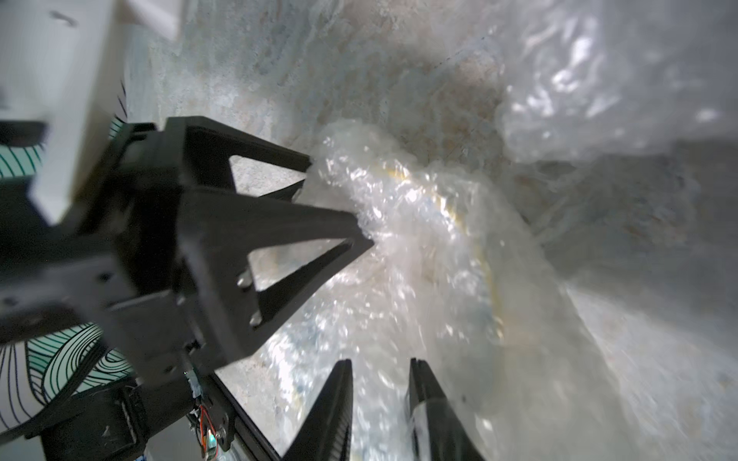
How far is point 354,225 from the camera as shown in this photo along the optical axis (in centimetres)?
12.4

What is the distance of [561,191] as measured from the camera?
116mm

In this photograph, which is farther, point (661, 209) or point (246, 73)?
point (246, 73)

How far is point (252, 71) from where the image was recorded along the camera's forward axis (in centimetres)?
21.9

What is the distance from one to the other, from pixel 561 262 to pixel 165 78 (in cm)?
43.6

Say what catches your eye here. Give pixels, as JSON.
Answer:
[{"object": "bubble wrap", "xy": [399, 247]}]

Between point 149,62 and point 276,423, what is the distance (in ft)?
1.459

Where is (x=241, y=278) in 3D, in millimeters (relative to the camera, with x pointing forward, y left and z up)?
(92, 47, -17)

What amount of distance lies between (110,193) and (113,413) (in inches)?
15.04

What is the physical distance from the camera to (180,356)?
0.311 ft

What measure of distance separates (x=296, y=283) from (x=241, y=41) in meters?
0.218

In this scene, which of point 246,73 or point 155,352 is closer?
point 155,352

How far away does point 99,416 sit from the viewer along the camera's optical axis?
298 mm

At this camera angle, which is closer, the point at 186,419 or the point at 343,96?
the point at 343,96

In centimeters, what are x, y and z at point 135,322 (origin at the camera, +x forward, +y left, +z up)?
(8.1, 7.5, -2.8)

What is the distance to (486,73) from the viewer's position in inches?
4.93

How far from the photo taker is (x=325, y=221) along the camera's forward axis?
11.0 centimetres

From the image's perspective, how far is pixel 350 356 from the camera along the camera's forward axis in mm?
171
